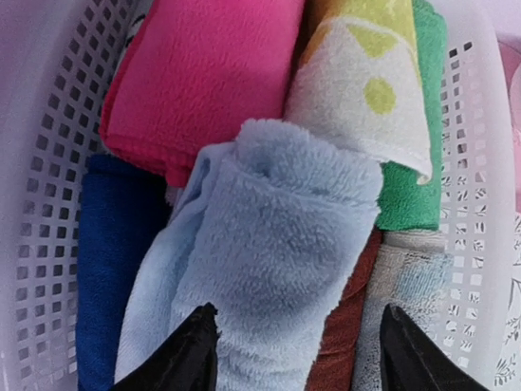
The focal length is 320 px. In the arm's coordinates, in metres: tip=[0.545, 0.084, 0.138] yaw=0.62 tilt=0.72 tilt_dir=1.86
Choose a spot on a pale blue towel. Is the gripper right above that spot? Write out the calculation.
Pale blue towel: pixel (280, 214)
Going straight down, the gripper lands at: (289, 313)
Offset right in the picture ≈ -0.005 m
Offset up in the picture ≈ 0.036 m
Picture right, in the arm's axes = (cos(yaw), sin(yaw)) = (cos(0.62), sin(0.62)) = (0.814, 0.581)
Picture up, in the arm's axes = (-sin(yaw), cos(yaw)) = (-0.581, 0.814)
Move = offset right · picture right + offset up · picture up = -0.005 · (0.814, 0.581) + 0.036 · (-0.581, 0.814) = (-0.025, 0.026) m
Goal = tip + move = (0.545, 0.084) + (-0.025, 0.026) = (0.520, 0.110) m
Length of the move = √((-0.025)² + 0.026²) = 0.036 m
Lined up (within 0.02 m)? 0.036 ≥ 0.02, so no
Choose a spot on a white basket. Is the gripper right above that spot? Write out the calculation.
White basket: pixel (48, 111)
Going straight down, the gripper lands at: (289, 313)
Offset right in the picture ≈ -0.111 m
Offset up in the picture ≈ 0.079 m
Picture right, in the arm's axes = (cos(yaw), sin(yaw)) = (cos(0.62), sin(0.62)) = (0.814, 0.581)
Picture up, in the arm's axes = (-sin(yaw), cos(yaw)) = (-0.581, 0.814)
Move = offset right · picture right + offset up · picture up = -0.111 · (0.814, 0.581) + 0.079 · (-0.581, 0.814) = (-0.136, 0.000) m
Goal = tip + move = (0.545, 0.084) + (-0.136, 0.000) = (0.409, 0.084) m
Length of the move = √((-0.136)² + 0.000²) = 0.136 m
Lined up (within 0.02 m)? 0.136 ≥ 0.02, so no
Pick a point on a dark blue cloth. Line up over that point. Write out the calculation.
Dark blue cloth: pixel (124, 208)
Going straight down, the gripper lands at: (289, 313)
Offset right in the picture ≈ -0.071 m
Offset up in the picture ≈ 0.038 m
Picture right, in the arm's axes = (cos(yaw), sin(yaw)) = (cos(0.62), sin(0.62)) = (0.814, 0.581)
Picture up, in the arm's axes = (-sin(yaw), cos(yaw)) = (-0.581, 0.814)
Move = offset right · picture right + offset up · picture up = -0.071 · (0.814, 0.581) + 0.038 · (-0.581, 0.814) = (-0.080, -0.010) m
Goal = tip + move = (0.545, 0.084) + (-0.080, -0.010) = (0.465, 0.074) m
Length of the move = √((-0.080)² + (-0.010)²) = 0.081 m
Lined up to begin with (within 0.02 m)? 0.081 ≥ 0.02, so no
